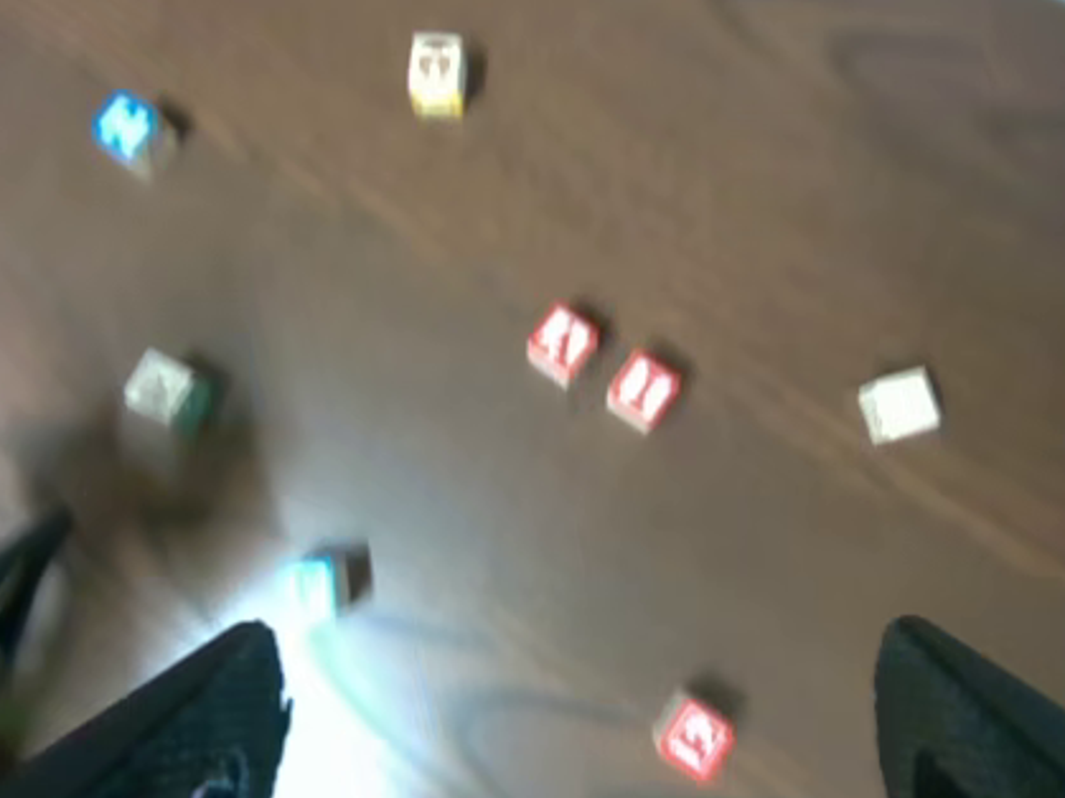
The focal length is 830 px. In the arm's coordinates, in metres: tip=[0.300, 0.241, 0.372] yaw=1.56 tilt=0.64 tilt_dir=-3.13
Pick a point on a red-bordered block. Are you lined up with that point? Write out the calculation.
Red-bordered block: at (644, 387)
Going straight down, the gripper lands at: (579, 580)
Error right in the picture ≈ 0.036 m
Error up in the picture ≈ 0.105 m
Picture right, in the arm's axes = (cos(yaw), sin(yaw)) = (cos(1.56), sin(1.56)) = (0.011, 1.000)
Picture up, in the arm's axes = (-sin(yaw), cos(yaw)) = (-1.000, 0.011)
Move = error right · picture right + error up · picture up = 0.036 · (0.011, 1.000) + 0.105 · (-1.000, 0.011) = (-0.105, 0.037) m
New position = tip + move = (0.300, 0.241) + (-0.105, 0.037) = (0.195, 0.278) m
Distance to move = √((-0.105)² + 0.037²) = 0.111 m
Lined up (within 0.02 m)? 0.111 ≥ 0.02, so no
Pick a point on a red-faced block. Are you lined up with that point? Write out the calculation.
Red-faced block: at (690, 730)
Going straight down, the gripper lands at: (579, 580)
Error right in the picture ≈ 0.058 m
Error up in the picture ≈ -0.075 m
Picture right, in the arm's axes = (cos(yaw), sin(yaw)) = (cos(1.56), sin(1.56)) = (0.011, 1.000)
Picture up, in the arm's axes = (-sin(yaw), cos(yaw)) = (-1.000, 0.011)
Move = error right · picture right + error up · picture up = 0.058 · (0.011, 1.000) + (-0.075) · (-1.000, 0.011) = (0.076, 0.057) m
New position = tip + move = (0.300, 0.241) + (0.076, 0.057) = (0.376, 0.298) m
Distance to move = √(0.076² + 0.057²) = 0.095 m
Lined up (within 0.02 m)? 0.095 ≥ 0.02, so no
